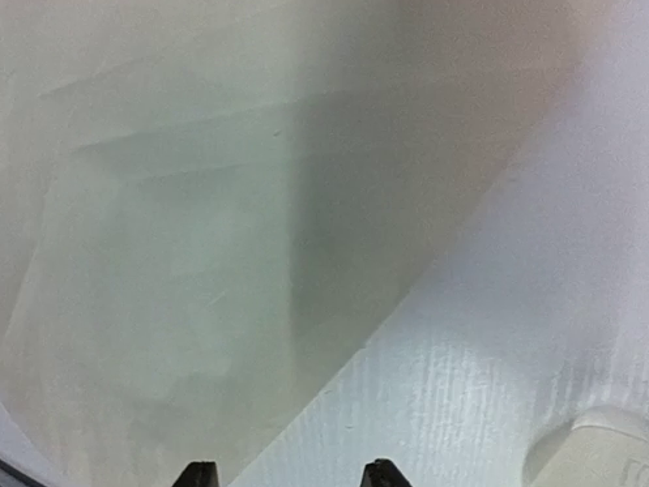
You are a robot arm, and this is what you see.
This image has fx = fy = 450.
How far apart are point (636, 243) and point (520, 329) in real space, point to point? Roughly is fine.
Roughly 4 cm

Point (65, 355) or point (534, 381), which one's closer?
Point (534, 381)

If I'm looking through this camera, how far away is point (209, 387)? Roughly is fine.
Roughly 17 cm

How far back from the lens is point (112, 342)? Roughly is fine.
Roughly 18 cm

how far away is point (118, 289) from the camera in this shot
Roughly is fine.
Roughly 17 cm

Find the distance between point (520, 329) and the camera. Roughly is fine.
Roughly 13 cm

